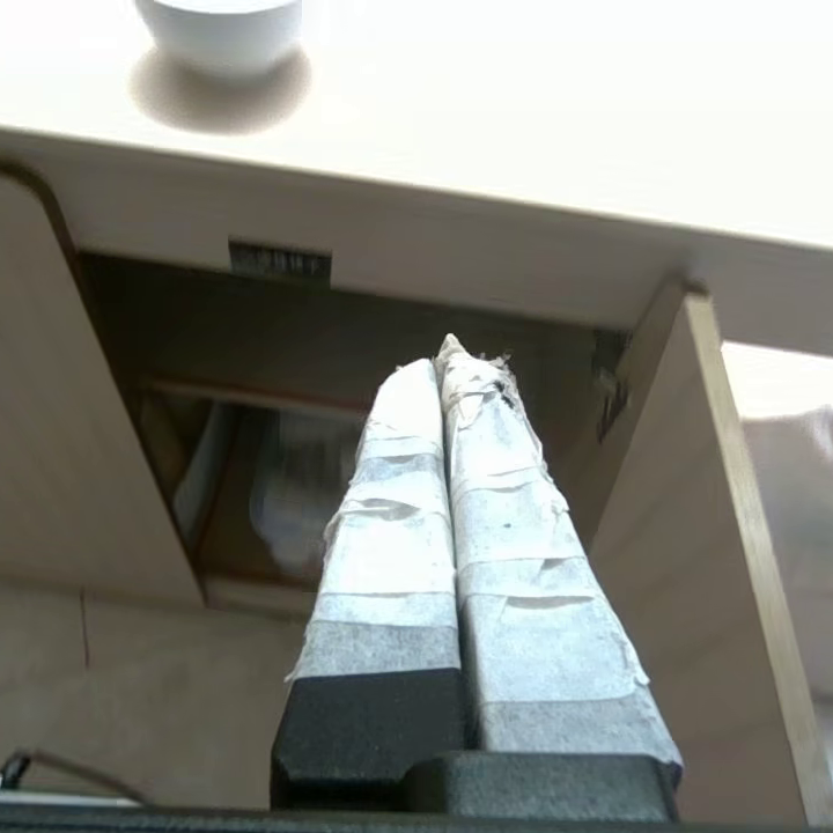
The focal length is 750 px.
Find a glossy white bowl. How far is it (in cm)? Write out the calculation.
Location: (229, 36)
Edges: (155, 40), (297, 40)
Size in pixels = 297 - 155 = 142 px
Actual size: about 7.6 cm
Distance = focal length * actual size / size in pixels = 750 * 7.6 / 142 = 40.1 cm
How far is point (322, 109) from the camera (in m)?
0.425
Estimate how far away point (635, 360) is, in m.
0.489
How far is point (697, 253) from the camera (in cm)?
41.6
